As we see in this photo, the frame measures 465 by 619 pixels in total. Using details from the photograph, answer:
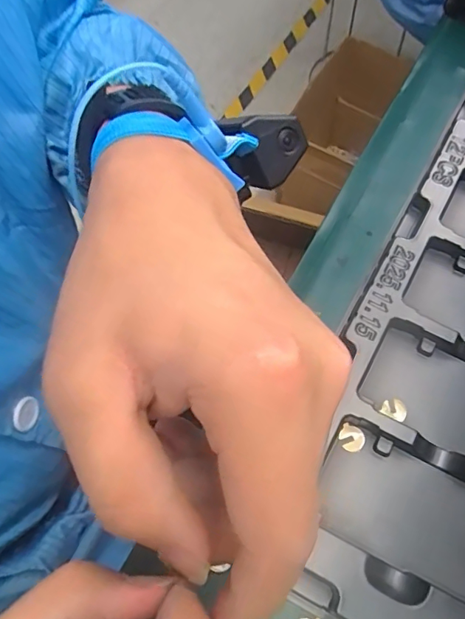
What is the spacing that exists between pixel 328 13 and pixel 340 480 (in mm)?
1552

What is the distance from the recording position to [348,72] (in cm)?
112.7

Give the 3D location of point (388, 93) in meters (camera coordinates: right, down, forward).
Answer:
(0.374, -0.502, 1.066)

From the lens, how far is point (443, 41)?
50.8 centimetres

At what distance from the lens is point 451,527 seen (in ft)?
0.907

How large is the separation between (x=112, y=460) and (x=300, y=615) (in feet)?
0.701

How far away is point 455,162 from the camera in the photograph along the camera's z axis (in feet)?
1.270

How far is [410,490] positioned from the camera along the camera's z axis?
0.291 metres

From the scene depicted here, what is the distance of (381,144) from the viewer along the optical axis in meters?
0.450

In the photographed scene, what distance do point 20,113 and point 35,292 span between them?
0.088 m

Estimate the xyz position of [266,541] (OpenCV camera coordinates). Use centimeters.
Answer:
(0.9, 5.7, 11.1)

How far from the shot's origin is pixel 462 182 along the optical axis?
398 millimetres

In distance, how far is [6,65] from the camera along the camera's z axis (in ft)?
0.782

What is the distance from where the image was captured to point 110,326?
132 millimetres

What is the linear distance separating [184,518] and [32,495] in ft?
0.748

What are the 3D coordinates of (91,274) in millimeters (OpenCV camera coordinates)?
(-38, -9, 143)

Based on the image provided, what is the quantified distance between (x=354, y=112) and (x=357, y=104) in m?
0.028

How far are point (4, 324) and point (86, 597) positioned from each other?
0.155m
